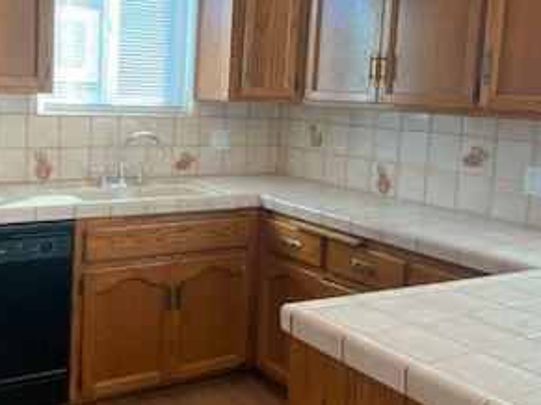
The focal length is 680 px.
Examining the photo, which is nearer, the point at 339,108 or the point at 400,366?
the point at 400,366

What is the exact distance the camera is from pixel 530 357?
1294 mm

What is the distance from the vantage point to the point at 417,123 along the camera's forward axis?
10.1 feet

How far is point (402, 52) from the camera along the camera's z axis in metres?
2.74

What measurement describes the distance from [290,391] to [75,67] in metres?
2.07

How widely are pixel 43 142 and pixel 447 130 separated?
1.75 meters

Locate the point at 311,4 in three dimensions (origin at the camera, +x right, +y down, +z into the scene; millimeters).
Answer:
(182, -904, 3094)

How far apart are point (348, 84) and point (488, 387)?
2.00m

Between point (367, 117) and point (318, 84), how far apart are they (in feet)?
1.10

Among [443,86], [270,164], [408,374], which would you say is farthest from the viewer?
[270,164]

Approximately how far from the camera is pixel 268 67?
318 centimetres

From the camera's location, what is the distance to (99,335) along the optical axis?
2.69 m

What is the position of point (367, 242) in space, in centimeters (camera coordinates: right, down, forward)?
(34, 14, 260)

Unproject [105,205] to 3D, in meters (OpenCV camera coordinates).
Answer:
(-0.64, 0.01, 2.58)

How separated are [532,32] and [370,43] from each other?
71 centimetres

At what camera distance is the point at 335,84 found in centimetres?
303

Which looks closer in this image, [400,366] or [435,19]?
[400,366]

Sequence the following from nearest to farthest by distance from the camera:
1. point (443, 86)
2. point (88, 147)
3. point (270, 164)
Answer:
point (443, 86) < point (88, 147) < point (270, 164)

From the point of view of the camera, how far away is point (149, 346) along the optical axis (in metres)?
2.84

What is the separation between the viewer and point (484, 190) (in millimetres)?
2849

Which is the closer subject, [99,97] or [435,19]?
[435,19]

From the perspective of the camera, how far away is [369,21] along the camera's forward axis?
9.39ft

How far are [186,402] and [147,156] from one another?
1.15 meters
